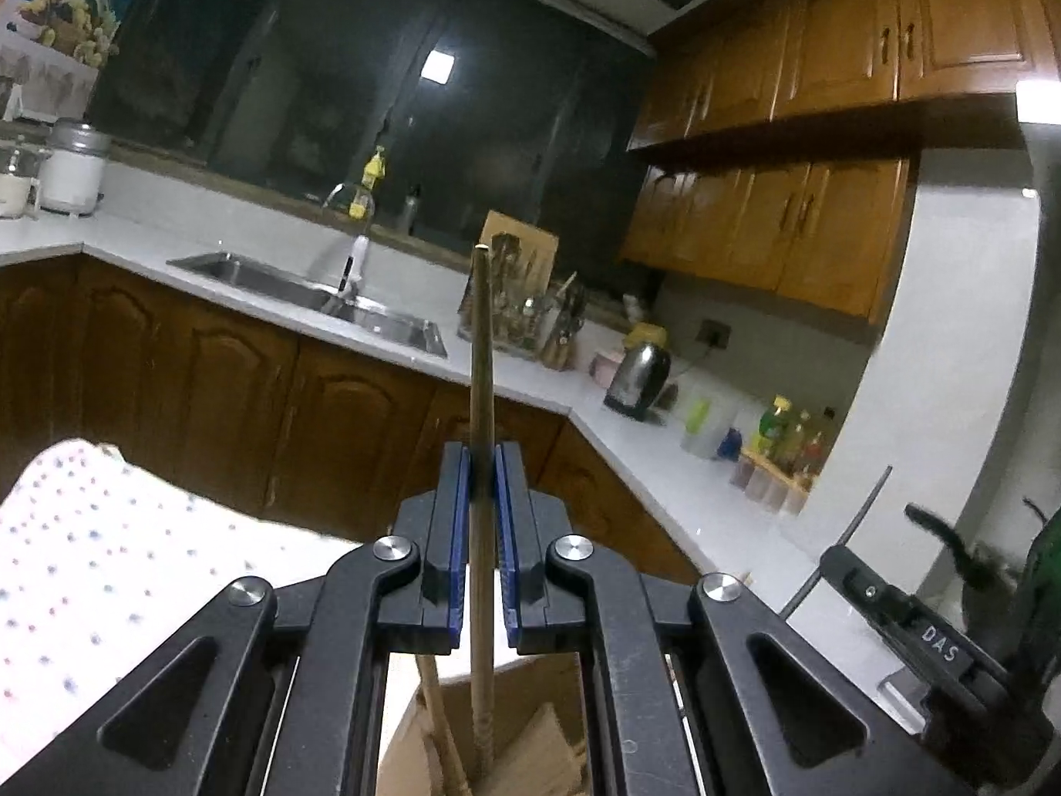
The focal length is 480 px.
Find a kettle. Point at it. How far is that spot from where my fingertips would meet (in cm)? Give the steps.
Where the fingertips would meet: pixel (481, 461), depth ≈ 13.1 cm
Kettle: pixel (638, 379), depth ≈ 135.6 cm
Forward = object depth - fingertip depth = 135.6 - 13.1 = 122.5 cm
Right of the fingertips ≈ 46.1 cm
Down from the fingertips ≈ 9.2 cm
Distance = sqrt(forward^2 + right^2 + down^2) = sqrt(122.5^2 + 46.1^2 + 9.2^2) = 131.2 cm
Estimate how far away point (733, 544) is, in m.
0.672
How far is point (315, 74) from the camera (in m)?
1.607
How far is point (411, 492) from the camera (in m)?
1.247
